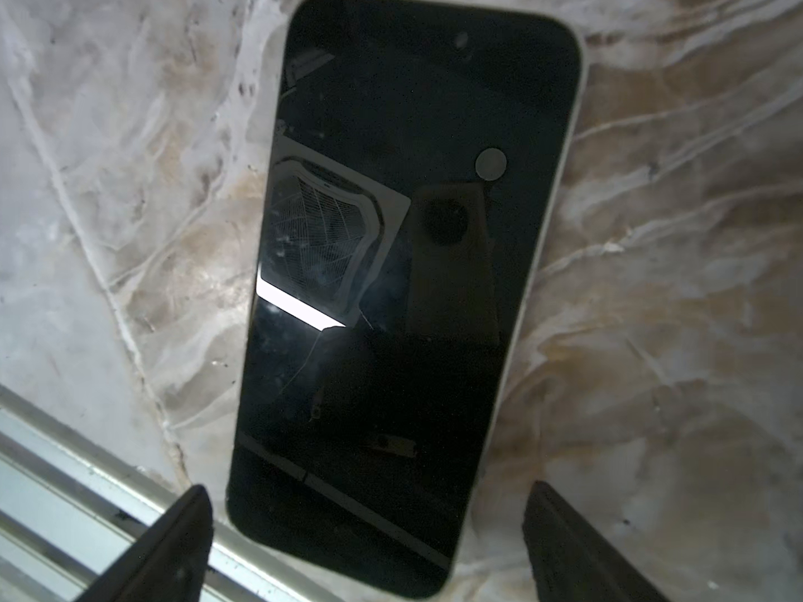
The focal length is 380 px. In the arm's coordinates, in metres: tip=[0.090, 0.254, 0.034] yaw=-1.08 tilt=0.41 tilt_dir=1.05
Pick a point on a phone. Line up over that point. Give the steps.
Phone: at (398, 282)
Spot straight below the gripper: (378, 467)
Gap right in the picture ≈ 0.006 m
Gap up in the picture ≈ 0.051 m
Picture right, in the arm's axes = (cos(yaw), sin(yaw)) = (cos(-1.08), sin(-1.08)) = (0.471, -0.882)
Picture up, in the arm's axes = (-sin(yaw), cos(yaw)) = (0.882, 0.471)
Move = gap right × picture right + gap up × picture up = 0.006 × (0.471, -0.882) + 0.051 × (0.882, 0.471) = (0.048, 0.019) m
Goal = tip + move = (0.090, 0.254) + (0.048, 0.019) = (0.138, 0.273) m
Distance to move = √(0.048² + 0.019²) = 0.052 m
Lined up before the move (within 0.02 m)? 0.052 ≥ 0.02, so no
